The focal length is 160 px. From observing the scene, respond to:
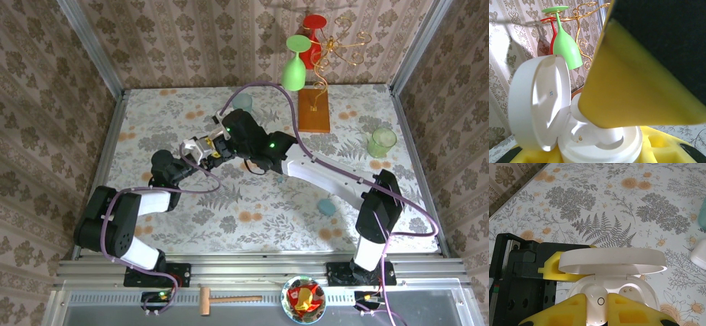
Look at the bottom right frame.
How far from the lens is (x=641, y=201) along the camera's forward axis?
1.328 feet

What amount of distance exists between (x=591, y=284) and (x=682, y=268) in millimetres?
278

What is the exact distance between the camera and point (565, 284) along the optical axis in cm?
34.5

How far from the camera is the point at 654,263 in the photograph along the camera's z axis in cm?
8.4

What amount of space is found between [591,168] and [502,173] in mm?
284

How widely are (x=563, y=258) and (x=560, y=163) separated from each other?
0.521m

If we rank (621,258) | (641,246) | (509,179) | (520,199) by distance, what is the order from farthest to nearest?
(509,179) > (520,199) > (641,246) > (621,258)

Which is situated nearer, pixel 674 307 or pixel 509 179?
pixel 674 307

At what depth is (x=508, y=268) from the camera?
0.113m

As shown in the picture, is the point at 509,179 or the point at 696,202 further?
the point at 509,179

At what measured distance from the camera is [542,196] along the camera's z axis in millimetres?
468

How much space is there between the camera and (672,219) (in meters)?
0.370

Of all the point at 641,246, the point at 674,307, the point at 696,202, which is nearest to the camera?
the point at 674,307

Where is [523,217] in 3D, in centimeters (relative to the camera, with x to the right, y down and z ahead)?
(-20.7, -7.4, 44.6)

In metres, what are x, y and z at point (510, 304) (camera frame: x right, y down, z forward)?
(-0.059, 0.041, 0.109)

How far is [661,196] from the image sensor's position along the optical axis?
0.400 m

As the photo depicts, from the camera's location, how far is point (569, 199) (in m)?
0.445

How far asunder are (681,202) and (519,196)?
0.448 m

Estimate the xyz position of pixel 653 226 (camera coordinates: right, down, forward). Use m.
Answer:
(0.127, -0.041, 0.370)

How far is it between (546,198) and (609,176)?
0.192 m

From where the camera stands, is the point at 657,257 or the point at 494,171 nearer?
the point at 657,257

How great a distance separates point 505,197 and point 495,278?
53.7 cm

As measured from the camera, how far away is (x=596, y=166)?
486 mm
